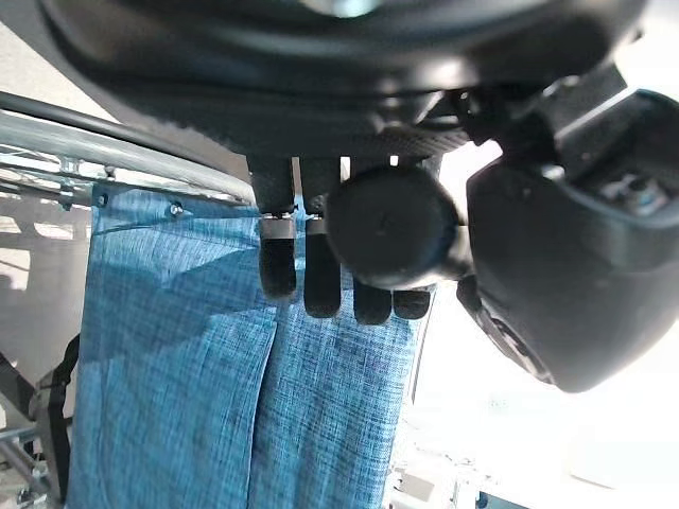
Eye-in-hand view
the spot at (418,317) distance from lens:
14.2 centimetres
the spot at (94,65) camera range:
4.7 centimetres
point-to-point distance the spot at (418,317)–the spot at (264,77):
11.5 centimetres
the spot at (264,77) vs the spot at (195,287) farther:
the spot at (195,287)
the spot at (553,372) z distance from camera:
6.4 centimetres
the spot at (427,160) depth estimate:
8.3 centimetres
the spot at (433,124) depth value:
6.5 centimetres
